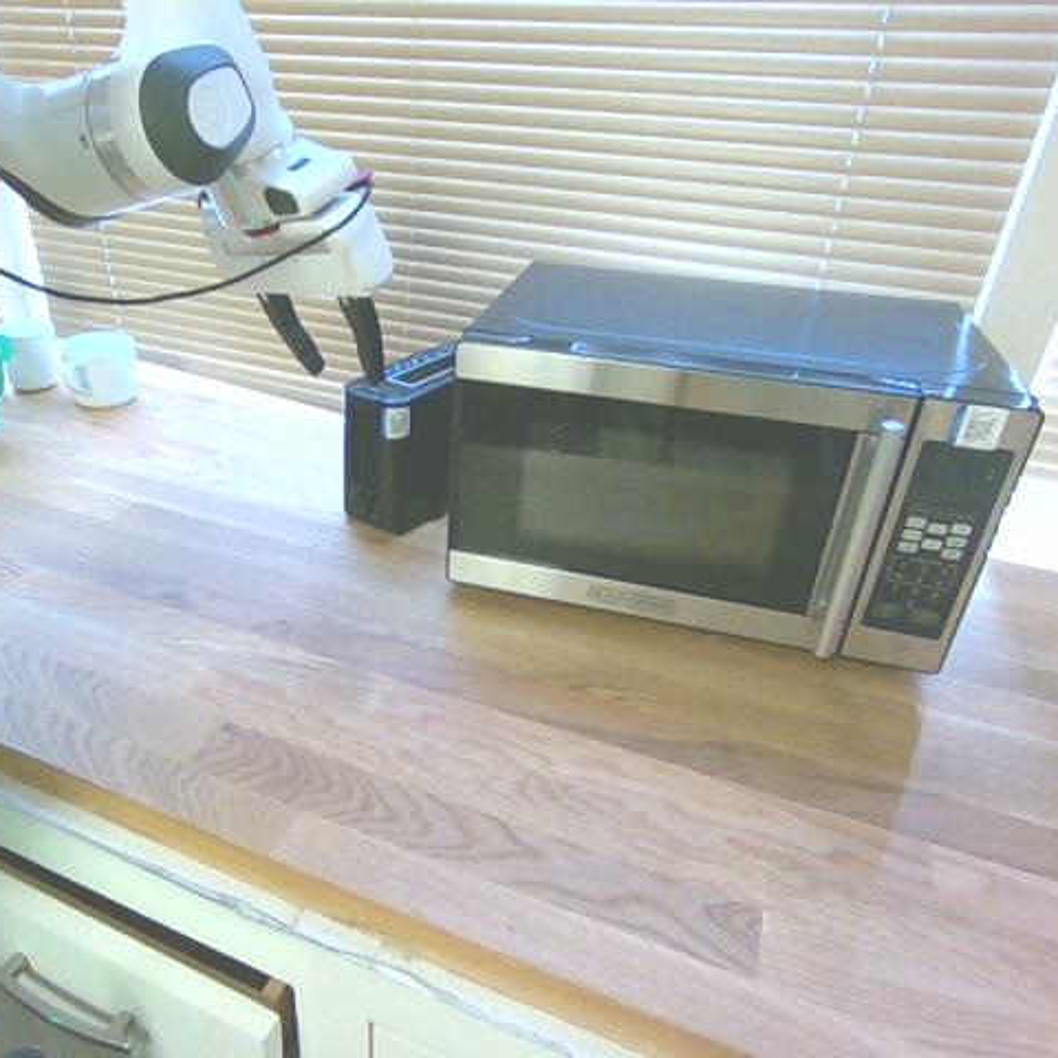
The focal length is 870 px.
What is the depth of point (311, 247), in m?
0.712
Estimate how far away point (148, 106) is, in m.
0.556
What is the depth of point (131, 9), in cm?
59.3
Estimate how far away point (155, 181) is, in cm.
59.2
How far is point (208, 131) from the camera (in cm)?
58.1
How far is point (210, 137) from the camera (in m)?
0.583
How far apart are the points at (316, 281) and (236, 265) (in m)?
0.102
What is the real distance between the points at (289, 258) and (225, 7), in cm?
18.8
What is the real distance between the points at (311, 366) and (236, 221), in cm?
17.9
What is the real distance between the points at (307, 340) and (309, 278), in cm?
10.6
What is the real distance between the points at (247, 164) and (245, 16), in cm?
9.9
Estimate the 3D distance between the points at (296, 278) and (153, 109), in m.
0.211
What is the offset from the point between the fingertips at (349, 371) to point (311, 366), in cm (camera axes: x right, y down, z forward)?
-3.8, -0.7, 1.7
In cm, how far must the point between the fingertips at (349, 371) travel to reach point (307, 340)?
5.1
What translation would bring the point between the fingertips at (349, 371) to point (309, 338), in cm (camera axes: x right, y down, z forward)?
-3.9, -3.3, 0.7
